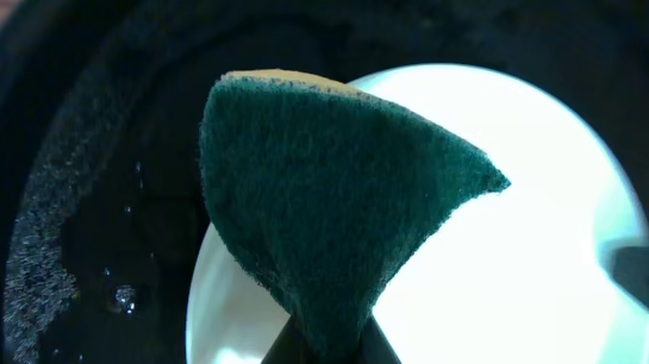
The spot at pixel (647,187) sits 18.4 centimetres from the camera.
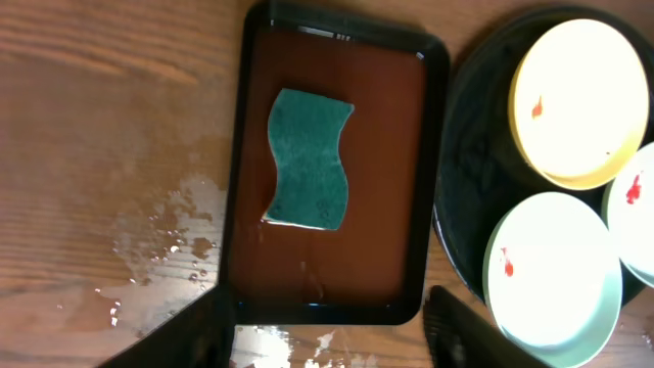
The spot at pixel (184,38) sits 29.1 centimetres from the camera.
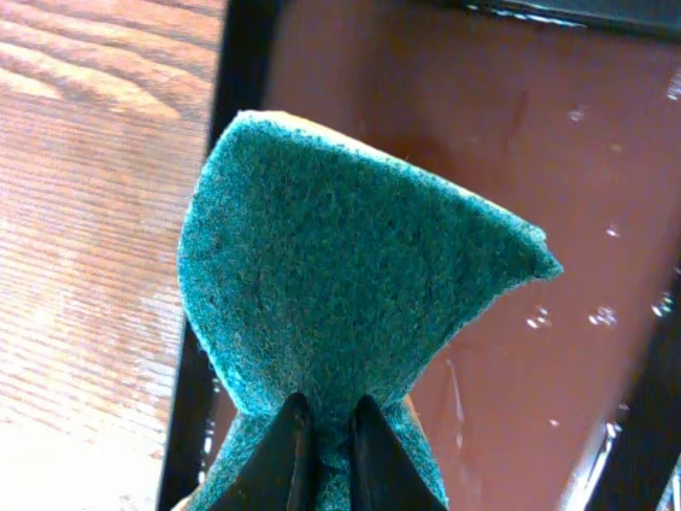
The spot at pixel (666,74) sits 16.7 centimetres from the camera.
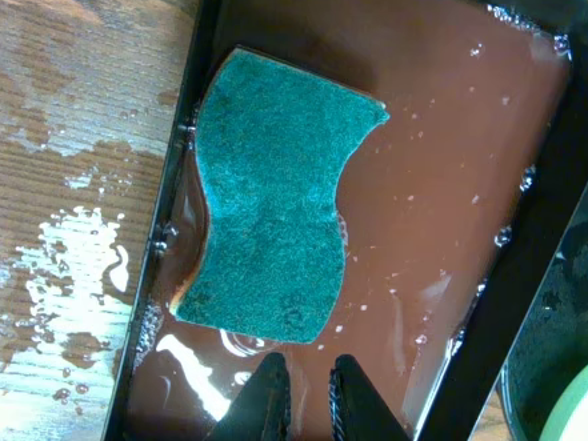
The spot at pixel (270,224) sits 18.3 centimetres from the camera.
